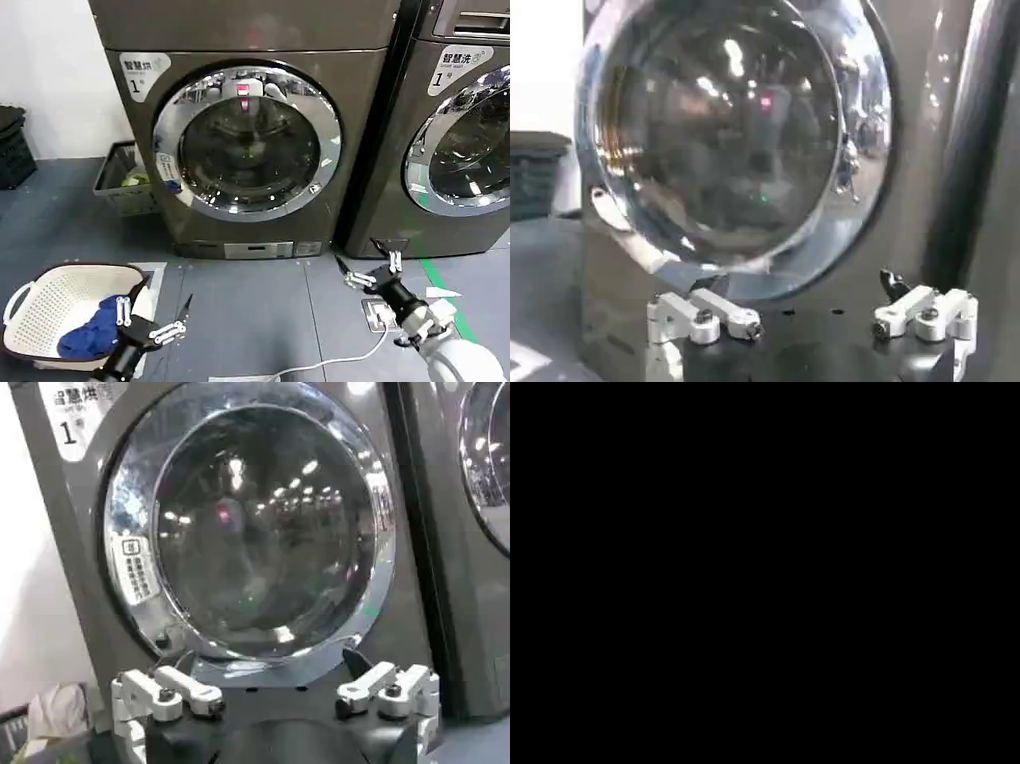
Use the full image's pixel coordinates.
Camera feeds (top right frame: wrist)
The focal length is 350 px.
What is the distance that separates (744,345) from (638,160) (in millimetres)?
596

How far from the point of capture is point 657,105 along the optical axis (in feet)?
2.089

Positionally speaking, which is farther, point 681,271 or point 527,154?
point 527,154

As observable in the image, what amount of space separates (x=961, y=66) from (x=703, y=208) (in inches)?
18.54

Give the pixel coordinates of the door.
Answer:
(730, 135)

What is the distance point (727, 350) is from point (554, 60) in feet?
6.880

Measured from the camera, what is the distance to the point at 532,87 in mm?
1924

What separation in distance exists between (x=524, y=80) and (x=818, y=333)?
91.81 inches

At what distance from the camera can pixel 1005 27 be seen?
43.3 centimetres

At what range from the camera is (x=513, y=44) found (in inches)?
77.43

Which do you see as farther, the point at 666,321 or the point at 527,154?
the point at 527,154

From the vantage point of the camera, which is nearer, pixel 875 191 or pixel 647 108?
pixel 875 191

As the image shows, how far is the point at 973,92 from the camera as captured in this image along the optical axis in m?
0.453

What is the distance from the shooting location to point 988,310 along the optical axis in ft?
1.453

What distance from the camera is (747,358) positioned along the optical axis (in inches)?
4.77

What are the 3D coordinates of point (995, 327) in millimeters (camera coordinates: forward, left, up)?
(438, -314, -186)

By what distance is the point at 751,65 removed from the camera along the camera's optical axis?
1.810 feet

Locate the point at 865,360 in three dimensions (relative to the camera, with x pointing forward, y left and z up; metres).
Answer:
(0.117, -0.035, -0.060)
